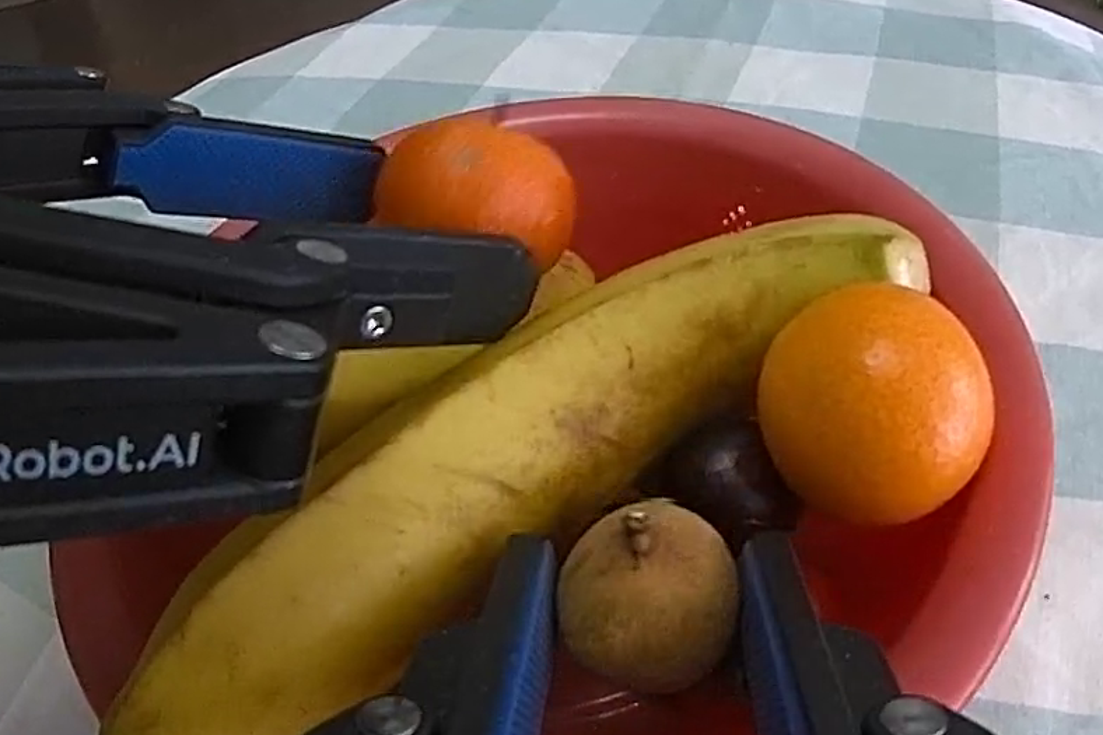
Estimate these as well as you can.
> Any idea how wide the orange at (876,409) is? Tell me briefly.
Somewhere near 3.7 centimeters.
> Say the depth of the orange at (876,409). Tell me briefly.
Roughly 12.1 centimeters.
